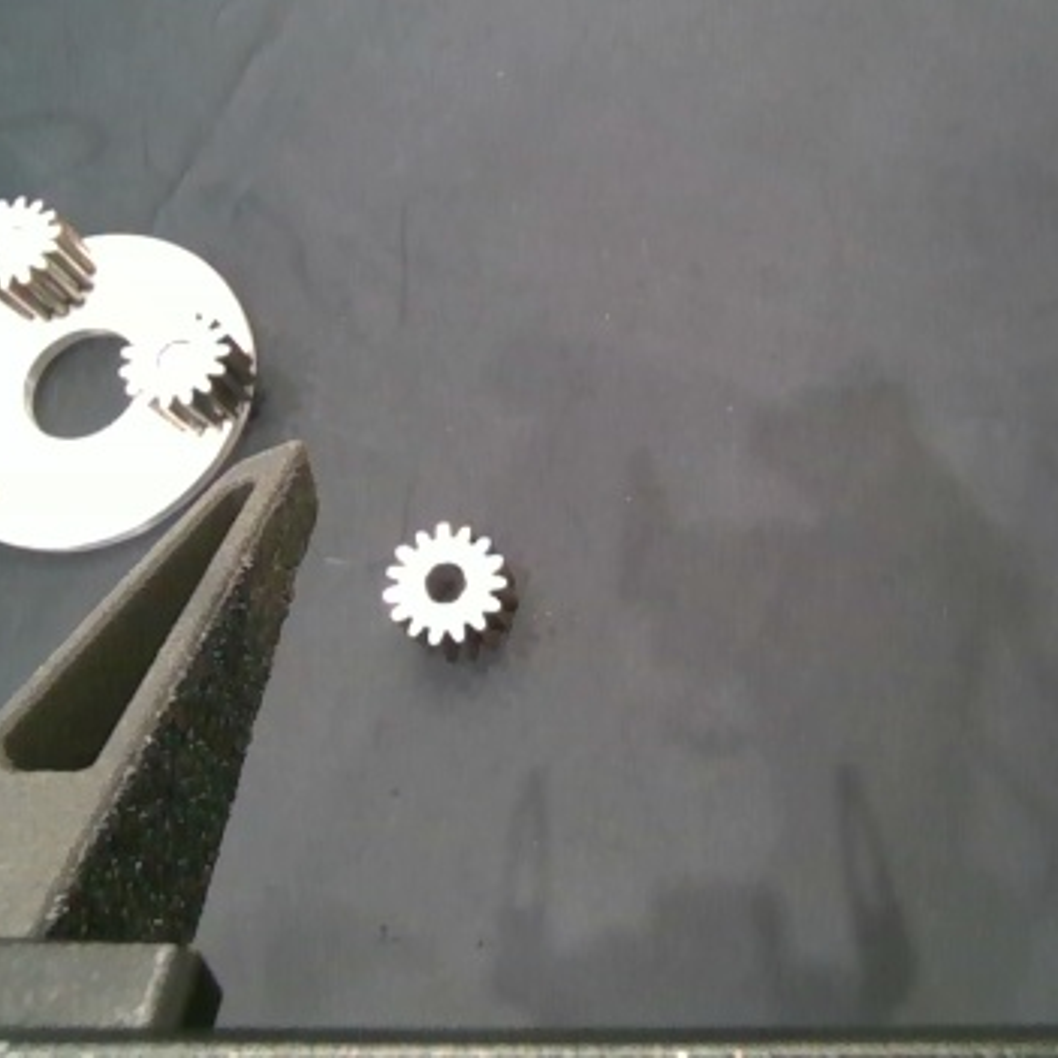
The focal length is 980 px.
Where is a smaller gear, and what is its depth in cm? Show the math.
Pixel: (450, 595)
Edges: (419, 532), (479, 650)
Span in pixels = sqrt((479 - 419)**2 + (650 - 532)**2) = 132 px
Physical span ~ 4.6 cm
Distance from the camera = focal length * physical span / span in pixels = 980 * 4.6 / 132 = 34.2 cm
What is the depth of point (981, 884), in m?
0.313
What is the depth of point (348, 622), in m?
0.359
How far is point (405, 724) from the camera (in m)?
0.345
